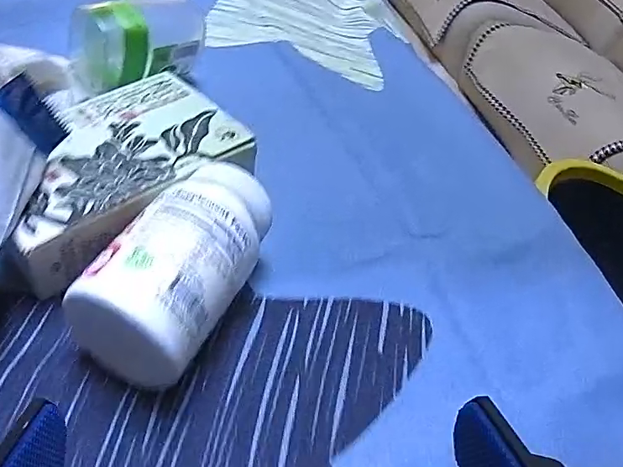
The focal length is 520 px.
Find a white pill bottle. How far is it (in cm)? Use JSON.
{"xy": [167, 280], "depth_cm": 16.1}
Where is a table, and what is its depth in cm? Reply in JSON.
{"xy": [427, 187], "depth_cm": 27.5}
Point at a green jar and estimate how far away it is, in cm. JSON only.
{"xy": [133, 40], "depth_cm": 25.5}
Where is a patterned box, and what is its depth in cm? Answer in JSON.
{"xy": [125, 187], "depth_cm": 19.7}
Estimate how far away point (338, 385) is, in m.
0.192
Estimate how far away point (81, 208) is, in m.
0.188
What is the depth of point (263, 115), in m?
0.294
